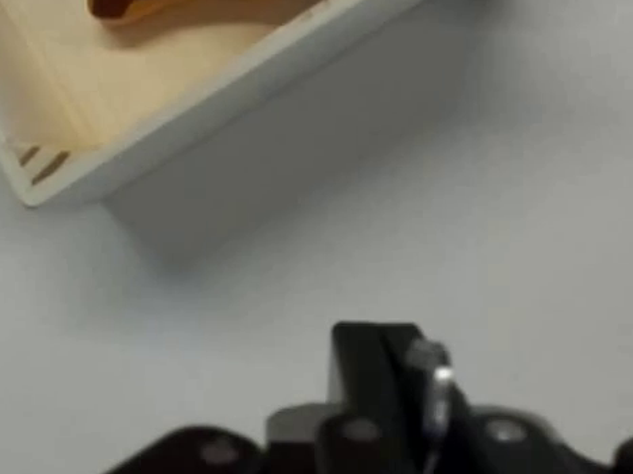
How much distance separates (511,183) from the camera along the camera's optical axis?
11.03 inches

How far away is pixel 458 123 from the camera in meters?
0.280

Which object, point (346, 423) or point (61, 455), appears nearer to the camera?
point (346, 423)

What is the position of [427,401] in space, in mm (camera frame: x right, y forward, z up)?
(15, 142, -23)

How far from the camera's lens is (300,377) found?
0.289m

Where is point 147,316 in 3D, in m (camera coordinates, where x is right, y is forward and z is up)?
(-0.050, 0.290, -0.024)

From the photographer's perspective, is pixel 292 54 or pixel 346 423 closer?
pixel 346 423

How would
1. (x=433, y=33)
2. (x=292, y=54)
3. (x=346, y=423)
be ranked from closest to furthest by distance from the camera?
(x=346, y=423)
(x=292, y=54)
(x=433, y=33)

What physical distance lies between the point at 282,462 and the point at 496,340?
6.47 inches

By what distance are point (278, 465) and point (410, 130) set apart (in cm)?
16.6

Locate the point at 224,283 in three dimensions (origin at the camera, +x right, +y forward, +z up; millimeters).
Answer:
(-27, 288, -14)

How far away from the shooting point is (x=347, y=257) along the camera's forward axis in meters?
0.285

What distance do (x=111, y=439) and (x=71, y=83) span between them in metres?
0.107

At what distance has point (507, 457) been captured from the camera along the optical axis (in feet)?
0.408

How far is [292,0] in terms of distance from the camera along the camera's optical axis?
10.81 inches

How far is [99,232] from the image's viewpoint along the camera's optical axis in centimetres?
28.9

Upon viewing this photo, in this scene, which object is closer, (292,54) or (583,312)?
(292,54)

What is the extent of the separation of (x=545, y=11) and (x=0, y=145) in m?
0.147

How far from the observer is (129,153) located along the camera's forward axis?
0.233 metres

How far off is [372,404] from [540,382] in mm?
157

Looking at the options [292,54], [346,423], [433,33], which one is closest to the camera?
[346,423]

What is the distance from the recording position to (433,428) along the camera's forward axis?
0.453ft

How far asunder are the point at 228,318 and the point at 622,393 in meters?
0.110
